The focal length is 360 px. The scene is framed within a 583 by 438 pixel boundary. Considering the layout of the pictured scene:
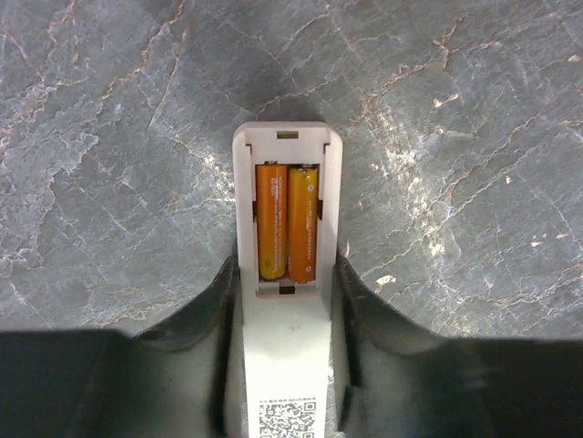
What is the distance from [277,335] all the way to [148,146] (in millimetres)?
87

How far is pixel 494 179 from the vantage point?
0.138 m

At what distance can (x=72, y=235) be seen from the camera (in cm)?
14.7

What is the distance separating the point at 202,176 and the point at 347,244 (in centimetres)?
6.4

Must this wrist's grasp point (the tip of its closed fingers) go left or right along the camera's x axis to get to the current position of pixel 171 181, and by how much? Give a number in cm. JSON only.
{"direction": "left", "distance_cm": 4.6}

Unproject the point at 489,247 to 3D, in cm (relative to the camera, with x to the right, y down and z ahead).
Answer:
(8.1, 1.2, 14.9)

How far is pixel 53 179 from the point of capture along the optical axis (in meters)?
0.138

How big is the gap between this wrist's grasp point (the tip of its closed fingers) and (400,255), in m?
0.046

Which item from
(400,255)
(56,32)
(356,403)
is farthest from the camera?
(400,255)

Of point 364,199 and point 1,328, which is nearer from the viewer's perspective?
point 364,199

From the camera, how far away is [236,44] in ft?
0.394

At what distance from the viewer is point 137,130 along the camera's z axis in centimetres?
13.1

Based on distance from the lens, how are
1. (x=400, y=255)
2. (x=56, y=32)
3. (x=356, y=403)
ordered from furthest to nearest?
(x=400, y=255) > (x=56, y=32) > (x=356, y=403)

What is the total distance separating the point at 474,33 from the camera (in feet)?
0.390

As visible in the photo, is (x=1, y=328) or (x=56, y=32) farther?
(x=1, y=328)

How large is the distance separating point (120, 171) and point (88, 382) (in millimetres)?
115

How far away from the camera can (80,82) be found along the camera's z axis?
0.125 meters

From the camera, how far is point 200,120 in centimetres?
13.0

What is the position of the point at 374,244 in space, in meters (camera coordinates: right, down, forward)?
(0.032, 0.010, 0.149)

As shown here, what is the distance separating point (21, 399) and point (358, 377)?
7.6 cm

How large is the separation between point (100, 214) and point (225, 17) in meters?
0.090

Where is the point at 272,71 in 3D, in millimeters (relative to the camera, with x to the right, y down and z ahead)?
(-8, -51, 123)

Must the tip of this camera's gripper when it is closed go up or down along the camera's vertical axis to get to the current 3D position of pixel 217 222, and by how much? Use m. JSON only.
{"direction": "up", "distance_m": 0.019}

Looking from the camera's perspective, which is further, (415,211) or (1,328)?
(1,328)

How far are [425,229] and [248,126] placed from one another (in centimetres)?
8.3

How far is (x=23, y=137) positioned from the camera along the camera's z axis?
0.433 feet

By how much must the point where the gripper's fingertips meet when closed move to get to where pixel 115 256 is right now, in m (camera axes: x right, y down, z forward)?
(-0.075, -0.004, 0.002)
